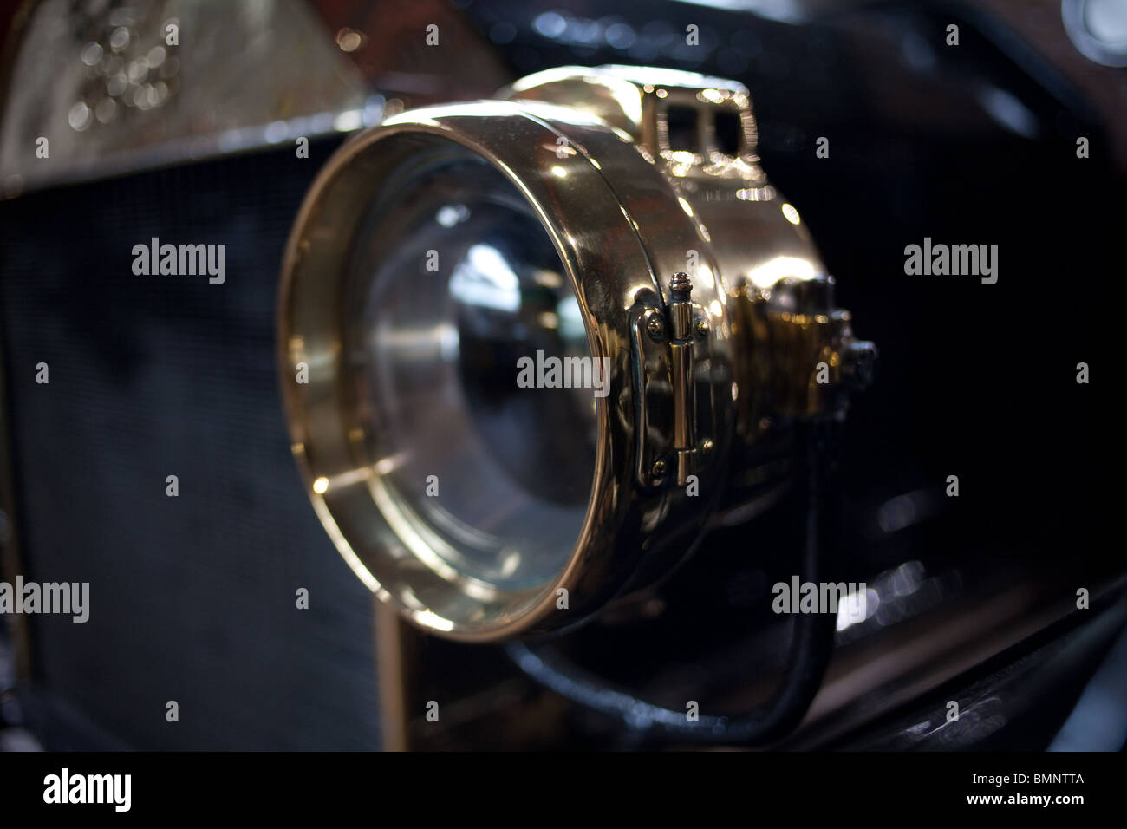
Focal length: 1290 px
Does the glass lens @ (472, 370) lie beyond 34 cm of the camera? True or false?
true

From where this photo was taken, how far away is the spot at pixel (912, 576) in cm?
The depth is 84.1 cm.

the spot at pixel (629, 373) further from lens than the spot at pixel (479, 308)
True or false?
false

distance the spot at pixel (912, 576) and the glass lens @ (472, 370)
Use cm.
It comes to 39.0 cm.

